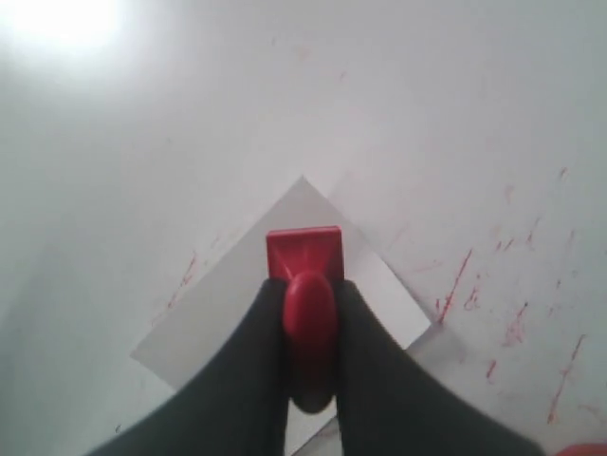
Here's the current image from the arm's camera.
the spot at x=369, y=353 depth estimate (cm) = 8
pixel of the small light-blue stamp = no small light-blue stamp visible
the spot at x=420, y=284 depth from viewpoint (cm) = 23
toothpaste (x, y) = no toothpaste in this image
